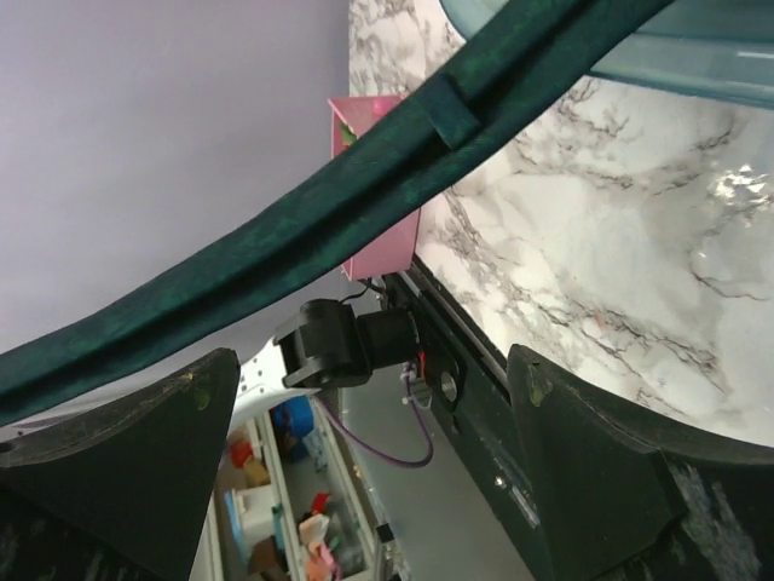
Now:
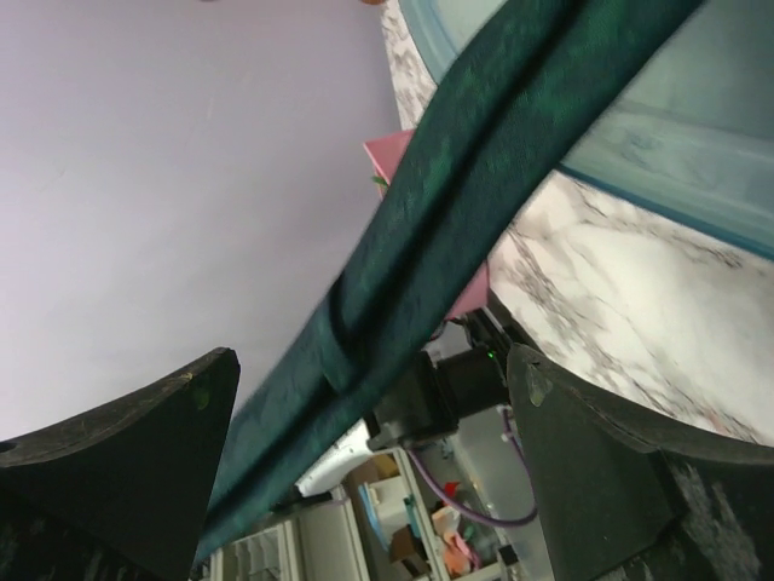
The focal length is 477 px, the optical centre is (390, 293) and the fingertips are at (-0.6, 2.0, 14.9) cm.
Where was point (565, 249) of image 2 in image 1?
[496, 200]
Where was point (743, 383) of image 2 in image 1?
[622, 279]
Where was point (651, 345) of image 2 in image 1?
[557, 267]
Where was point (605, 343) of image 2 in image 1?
[519, 277]
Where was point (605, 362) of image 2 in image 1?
[515, 295]
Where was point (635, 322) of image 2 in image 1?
[547, 251]
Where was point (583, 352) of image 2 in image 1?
[497, 292]
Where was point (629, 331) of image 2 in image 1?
[541, 260]
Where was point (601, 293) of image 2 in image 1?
[522, 232]
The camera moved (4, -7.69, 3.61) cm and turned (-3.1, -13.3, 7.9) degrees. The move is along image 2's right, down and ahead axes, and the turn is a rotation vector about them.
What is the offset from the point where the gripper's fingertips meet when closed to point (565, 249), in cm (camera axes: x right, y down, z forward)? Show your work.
Same point in image 1: (496, 200)
Lens distortion: small
Without the rotation = (496, 200) rotated by (3.1, 13.3, -7.9) degrees = (605, 141)
Disparity in y = 141 - 249 = -108 px
Pixels from centre = 141 - 293 = -152 px
Depth = (focal length * move down - pixels from centre * move ahead) / disparity = (477 * (-7.69) - (-152) * 3.61) / (-108) = (-3668.13 - (-548.72)) / (-108) = -3119.41 / (-108) = 28.9 cm
Right of the camera = (x - centre x) * depth / focal length = (565 - 390) * 28.9 / 477 = 10.6 cm
Down from the camera = (y - centre y) * depth / focal length = (249 - 293) * 28.9 / 477 = -2.7 cm
Offset = (right, down, depth) - fingertips = (10.6, -2.7, 28.9) - (-0.6, 2.0, 14.9) = (11.2, -4.7, 14.0) cm
Between the fingers? no
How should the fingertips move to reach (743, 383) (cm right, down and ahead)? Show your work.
Same point in image 1: (622, 279)
Lens distortion: small
Without the rotation = (622, 279) rotated by (3.1, 13.3, -7.9) degrees = (774, 203)
Disparity in y = 203 - 383 = -180 px
Pixels from centre = 203 - 293 = -90 px
Depth = (focal length * move down - pixels from centre * move ahead) / disparity = (477 * (-7.69) - (-90) * 3.61) / (-180) = (-3668.13 - (-324.9)) / (-180) = -3343.23 / (-180) = 18.6 cm
Right of the camera ≈ 14.0 cm
Down from the camera ≈ 3.6 cm
Offset = (right, down, depth) - fingertips = (14.0, 3.6, 18.6) - (-0.6, 2.0, 14.9) = (14.6, 1.6, 3.7) cm
Between the fingers? no
